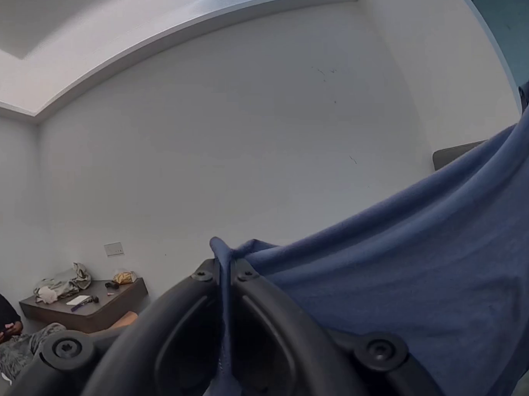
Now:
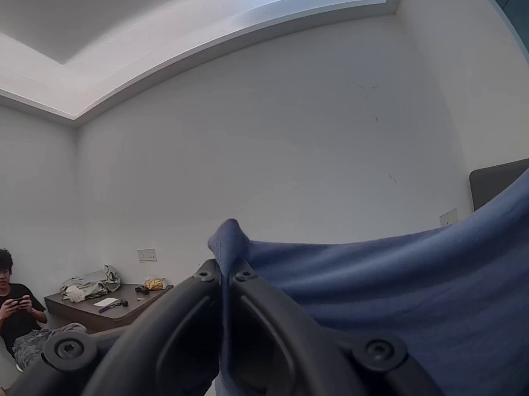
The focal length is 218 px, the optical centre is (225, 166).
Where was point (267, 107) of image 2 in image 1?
[225, 94]
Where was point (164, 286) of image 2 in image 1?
[133, 279]
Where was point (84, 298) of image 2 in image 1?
[56, 298]
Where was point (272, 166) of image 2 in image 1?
[232, 152]
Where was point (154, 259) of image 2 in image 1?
[121, 252]
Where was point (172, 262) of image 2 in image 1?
[140, 255]
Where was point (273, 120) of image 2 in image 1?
[232, 107]
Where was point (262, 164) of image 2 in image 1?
[222, 151]
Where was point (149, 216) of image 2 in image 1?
[113, 210]
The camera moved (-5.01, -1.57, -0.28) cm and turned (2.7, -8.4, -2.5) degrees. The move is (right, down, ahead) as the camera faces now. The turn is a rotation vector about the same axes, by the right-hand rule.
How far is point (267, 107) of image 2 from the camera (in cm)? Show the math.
Same point in image 1: (225, 94)
Lens distortion: small
With the camera's turn undone = (225, 94) rotated by (-2.7, 8.4, 2.5) degrees = (260, 105)
Shift in x = 260 - 267 = -7 px, too small to triangulate
Depth: about 139.8 cm
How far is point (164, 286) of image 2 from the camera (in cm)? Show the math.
Same point in image 1: (133, 279)
Lens distortion: too large to triangulate
Depth: about 138.1 cm
